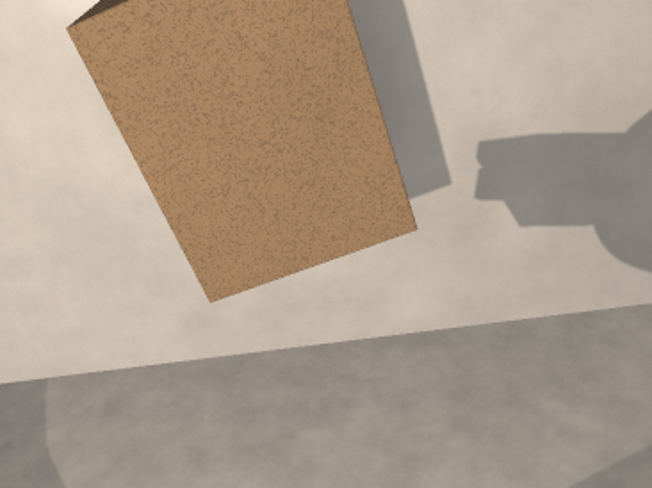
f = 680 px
Q1. What is the depth value of the box located at (x=250, y=105)? A rough figure will do. Reply in plain English.
A1. Around 32 cm.

Q2. Say the depth of the spot at pixel (x=405, y=406). A rough figure will do. Reply in plain English.
A2. 90 cm or so.

Q3. Estimate depth: the spot at pixel (x=471, y=298). A rough figure will do. Reply in plain English.
A3. It's about 49 cm away.

Q4. Let me know the depth of the spot at pixel (x=619, y=116). A rough figure will do. Reply in plain English.
A4. Somewhere near 44 cm.

